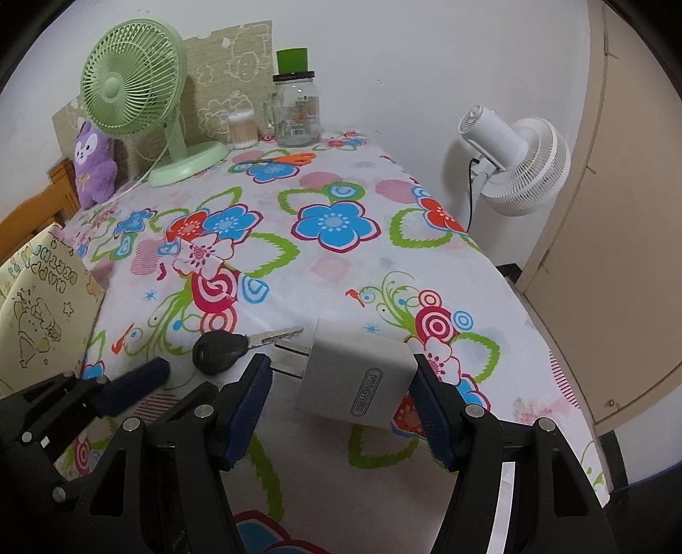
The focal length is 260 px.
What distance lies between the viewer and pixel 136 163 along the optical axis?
426 mm

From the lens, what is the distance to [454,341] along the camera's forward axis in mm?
155

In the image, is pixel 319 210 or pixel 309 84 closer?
pixel 319 210

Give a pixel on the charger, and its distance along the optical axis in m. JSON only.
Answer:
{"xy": [356, 377], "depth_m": 0.101}

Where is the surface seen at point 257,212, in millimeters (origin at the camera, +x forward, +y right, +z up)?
(260, -86, 84)

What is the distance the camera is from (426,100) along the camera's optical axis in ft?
1.604

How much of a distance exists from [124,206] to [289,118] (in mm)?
325

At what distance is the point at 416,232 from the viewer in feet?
0.752

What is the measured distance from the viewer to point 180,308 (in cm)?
17.6

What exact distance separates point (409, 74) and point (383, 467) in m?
0.688

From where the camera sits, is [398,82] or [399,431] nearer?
[399,431]

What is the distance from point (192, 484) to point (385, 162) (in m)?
0.399

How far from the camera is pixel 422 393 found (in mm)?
91

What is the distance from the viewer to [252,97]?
41.9cm

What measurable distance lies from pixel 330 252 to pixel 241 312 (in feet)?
0.282

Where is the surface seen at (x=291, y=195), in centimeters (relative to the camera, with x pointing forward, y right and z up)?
(28.0, -5.4, 10.9)

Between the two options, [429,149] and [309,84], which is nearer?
[309,84]

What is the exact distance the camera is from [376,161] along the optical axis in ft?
1.143
